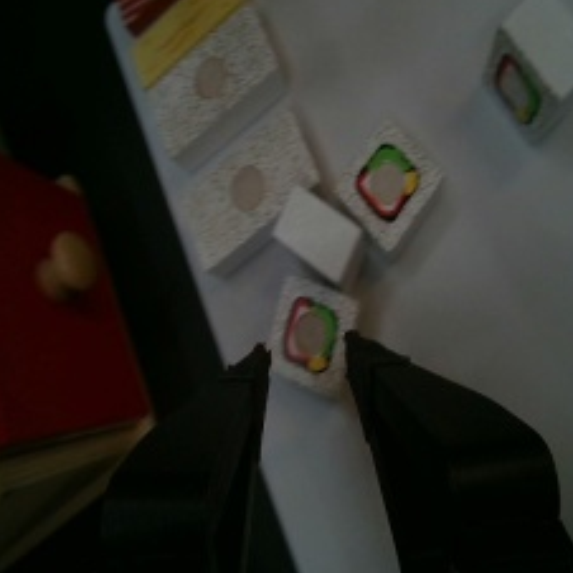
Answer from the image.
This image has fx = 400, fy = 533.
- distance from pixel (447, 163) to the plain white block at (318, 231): 7.9 centimeters
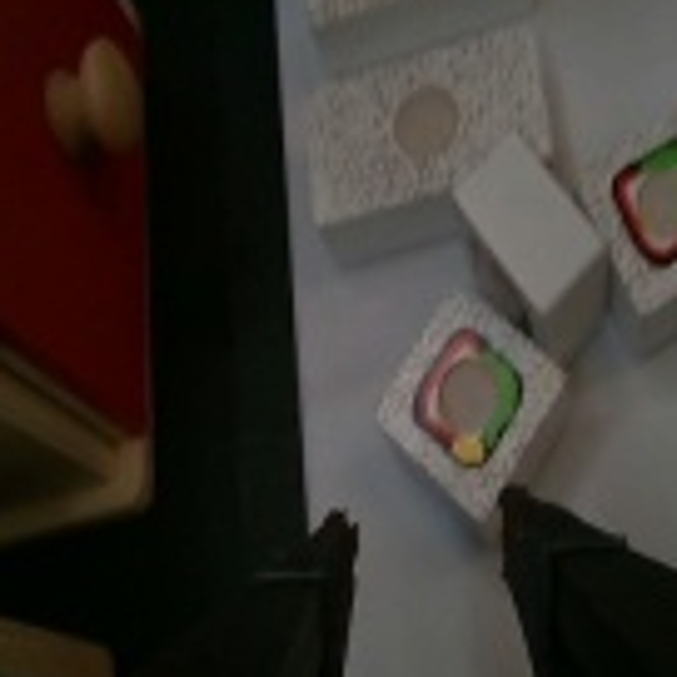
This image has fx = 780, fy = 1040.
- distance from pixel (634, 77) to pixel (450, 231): 6.9 centimeters
